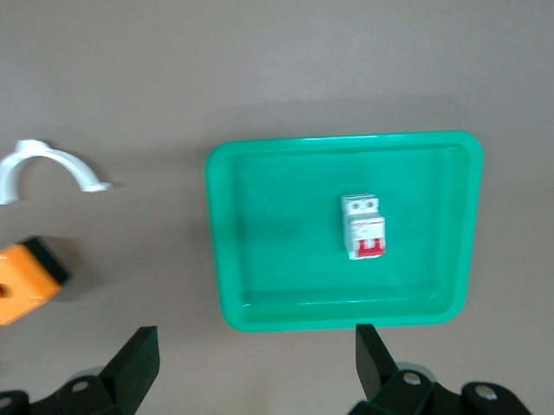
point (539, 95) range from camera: 40 centimeters
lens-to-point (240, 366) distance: 52 centimeters
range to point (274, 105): 41 centimeters
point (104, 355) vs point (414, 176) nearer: point (414, 176)
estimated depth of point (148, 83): 40 centimeters
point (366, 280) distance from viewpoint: 48 centimeters
